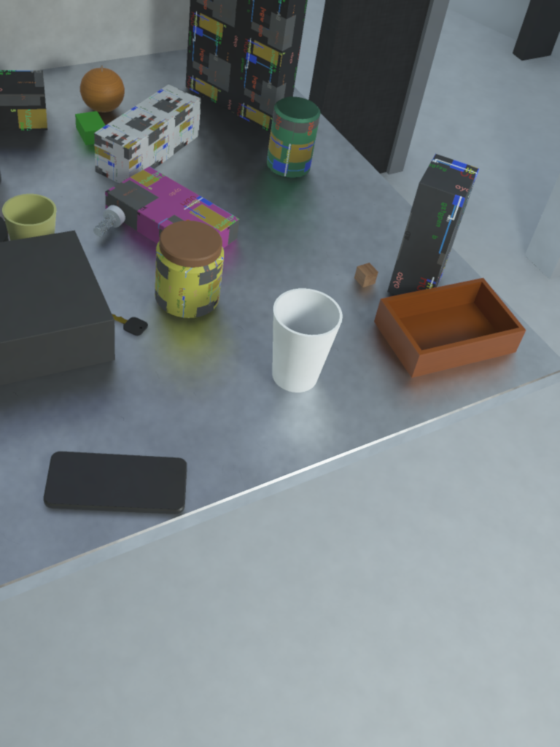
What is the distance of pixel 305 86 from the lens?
3016mm

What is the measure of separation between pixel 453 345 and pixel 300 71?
2.19 m

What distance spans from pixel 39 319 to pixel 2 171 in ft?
1.37

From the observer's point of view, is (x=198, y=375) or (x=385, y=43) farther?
(x=385, y=43)

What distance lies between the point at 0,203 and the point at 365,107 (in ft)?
4.71

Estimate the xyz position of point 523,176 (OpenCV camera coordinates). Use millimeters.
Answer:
(781, -629, 2806)

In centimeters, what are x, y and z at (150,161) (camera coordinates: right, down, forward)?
(-20.5, -33.6, 139.0)

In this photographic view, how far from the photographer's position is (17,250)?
1.13 meters

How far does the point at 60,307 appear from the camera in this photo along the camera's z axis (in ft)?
3.51

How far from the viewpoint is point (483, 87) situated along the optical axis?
317.7 cm

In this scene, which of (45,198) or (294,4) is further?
(294,4)

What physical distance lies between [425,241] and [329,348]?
0.774 feet

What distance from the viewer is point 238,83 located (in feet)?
4.96

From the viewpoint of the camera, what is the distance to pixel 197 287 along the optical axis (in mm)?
1144

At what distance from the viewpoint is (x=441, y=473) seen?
1944 millimetres

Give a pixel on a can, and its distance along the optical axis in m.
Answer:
(292,136), 1.382 m

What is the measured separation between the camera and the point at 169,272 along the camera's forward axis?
1.13m

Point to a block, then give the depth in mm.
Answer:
(366, 274), 1266 mm

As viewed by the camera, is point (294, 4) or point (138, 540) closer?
point (138, 540)
